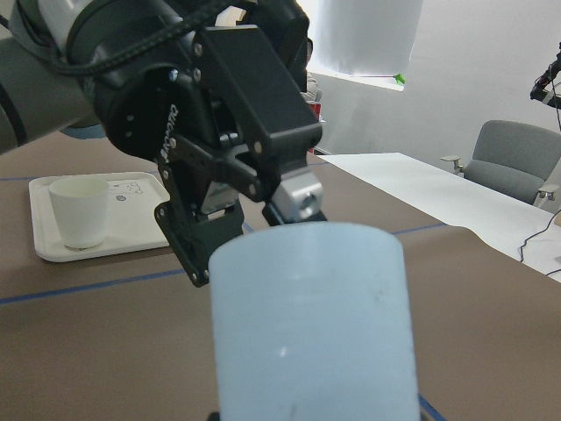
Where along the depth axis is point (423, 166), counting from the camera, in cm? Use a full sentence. The distance from the camera to point (423, 166) is 164.2 cm.
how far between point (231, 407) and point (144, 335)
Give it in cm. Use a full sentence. Going straight from point (231, 407) to point (144, 335) covers 35.1 cm.
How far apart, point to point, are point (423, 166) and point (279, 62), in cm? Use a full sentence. The 3D distance between point (423, 166) and point (279, 62) comes to 157.5 cm.
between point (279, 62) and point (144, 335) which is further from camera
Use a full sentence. Of point (279, 62) and point (144, 335), the one sitting further away is point (144, 335).
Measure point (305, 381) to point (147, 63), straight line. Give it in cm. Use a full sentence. Going straight from point (305, 381) to point (147, 63) covers 16.7 cm.
